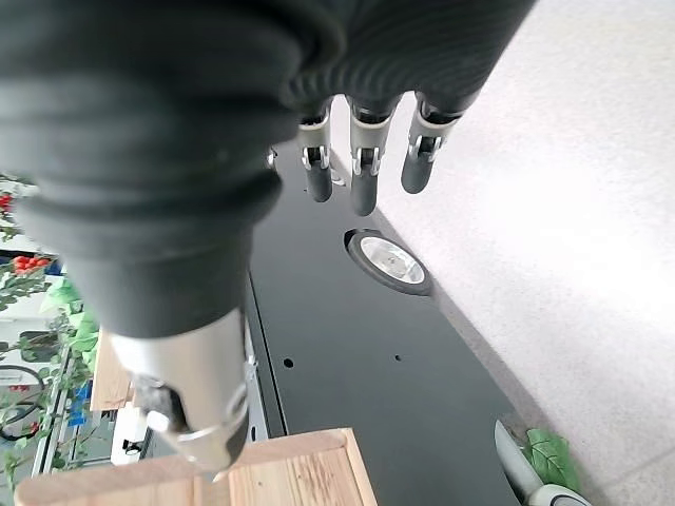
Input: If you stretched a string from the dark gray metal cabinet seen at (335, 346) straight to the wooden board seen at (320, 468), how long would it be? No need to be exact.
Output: 24 cm
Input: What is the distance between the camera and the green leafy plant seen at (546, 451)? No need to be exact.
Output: 46 cm
